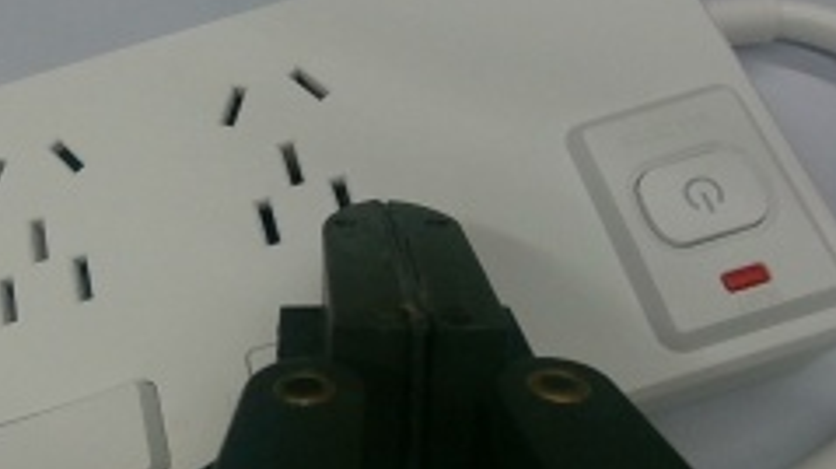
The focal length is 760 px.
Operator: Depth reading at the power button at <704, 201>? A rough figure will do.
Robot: 11 cm
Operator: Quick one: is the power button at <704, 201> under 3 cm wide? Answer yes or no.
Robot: yes
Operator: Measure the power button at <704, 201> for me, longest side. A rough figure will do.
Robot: 2 cm
